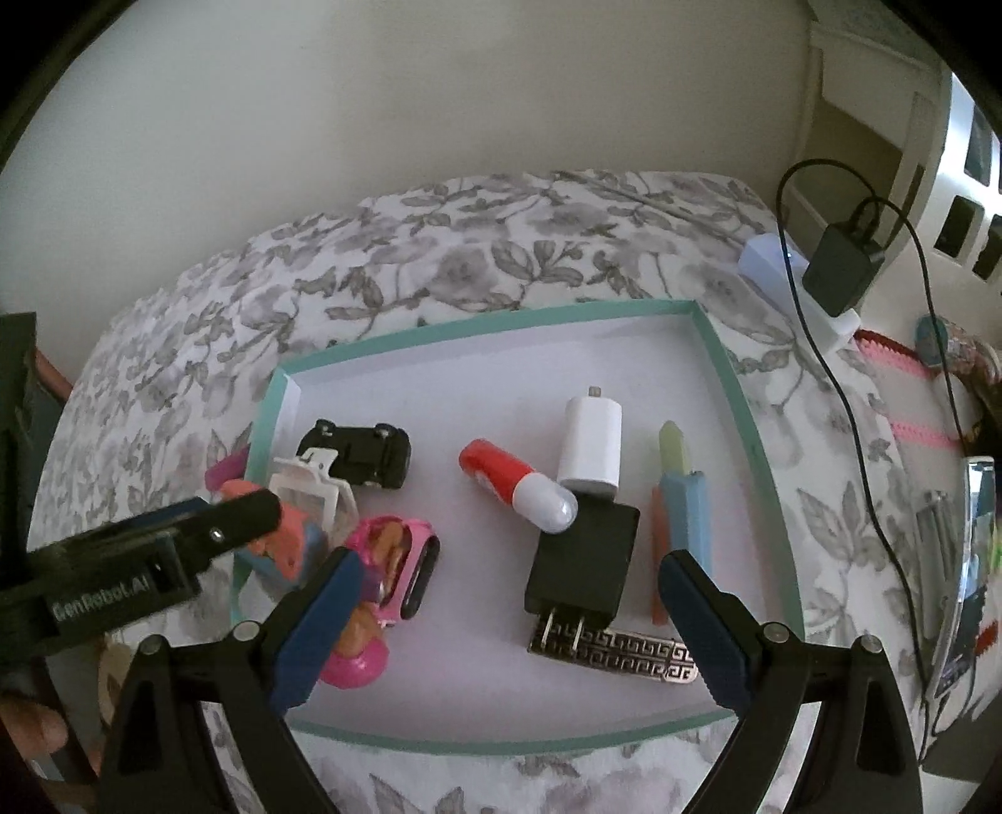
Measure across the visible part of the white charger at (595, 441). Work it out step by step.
Real span: about 2.6 cm
Opposite edges: (564, 438), (620, 445)
Span in pixels = sqrt((620 - 564)^2 + (445 - 438)^2) = 56 px
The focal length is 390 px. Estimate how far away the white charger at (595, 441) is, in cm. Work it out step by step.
Distance = focal length * real span / span in pixels = 390 * 2.6 / 56 = 18.1 cm
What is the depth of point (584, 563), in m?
0.15
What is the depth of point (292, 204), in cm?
43.3
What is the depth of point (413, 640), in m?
0.18
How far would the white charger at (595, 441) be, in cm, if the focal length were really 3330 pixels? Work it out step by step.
Distance = focal length * real span / span in pixels = 3330 * 2.6 / 56 = 154.6 cm
